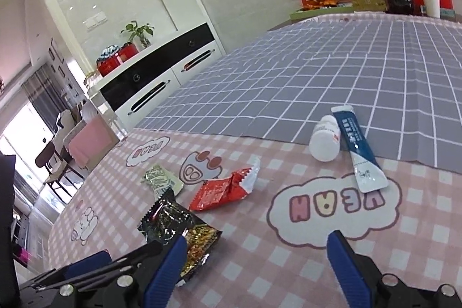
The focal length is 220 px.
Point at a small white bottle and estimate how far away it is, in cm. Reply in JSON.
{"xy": [325, 139], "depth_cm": 16.4}
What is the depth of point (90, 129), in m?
2.121
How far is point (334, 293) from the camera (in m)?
0.108
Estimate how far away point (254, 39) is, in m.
0.643
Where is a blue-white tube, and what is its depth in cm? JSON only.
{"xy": [359, 152], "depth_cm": 16.1}
